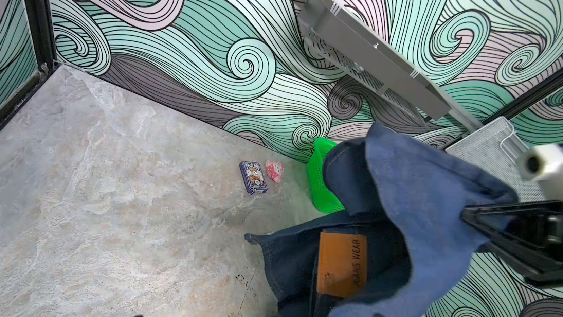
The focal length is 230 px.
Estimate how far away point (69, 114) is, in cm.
48.7
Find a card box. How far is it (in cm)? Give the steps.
Pixel: (254, 177)
Opposite edges: (248, 161), (258, 193)
Size in pixels = sqrt((258 - 248)**2 + (193 - 161)**2) = 34 px
True size ~ 9.6 cm
Distance = focal length * true size / size in pixels = 230 * 9.6 / 34 = 64.9 cm
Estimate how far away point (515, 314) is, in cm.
61.9
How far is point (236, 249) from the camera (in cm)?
51.4
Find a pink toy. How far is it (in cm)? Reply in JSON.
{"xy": [275, 170], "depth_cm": 66.8}
